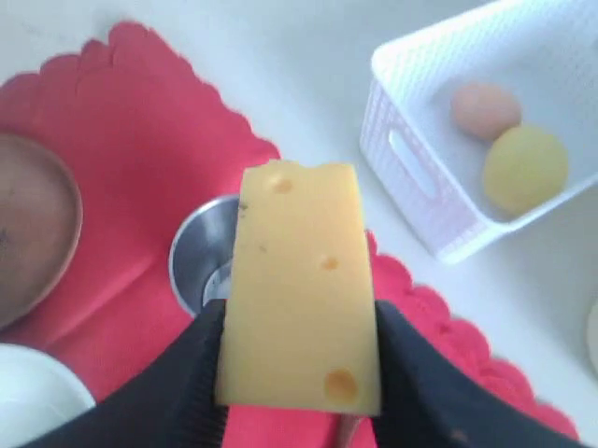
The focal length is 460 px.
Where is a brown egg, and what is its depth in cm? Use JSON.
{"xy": [484, 109], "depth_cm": 37.5}
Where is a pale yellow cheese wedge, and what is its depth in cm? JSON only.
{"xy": [300, 343], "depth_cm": 9.8}
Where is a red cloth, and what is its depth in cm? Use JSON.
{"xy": [148, 139], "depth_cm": 37.3}
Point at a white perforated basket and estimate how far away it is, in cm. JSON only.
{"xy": [534, 47], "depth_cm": 41.9}
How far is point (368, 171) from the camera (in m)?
0.383
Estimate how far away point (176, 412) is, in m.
0.069
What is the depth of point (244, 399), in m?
0.092
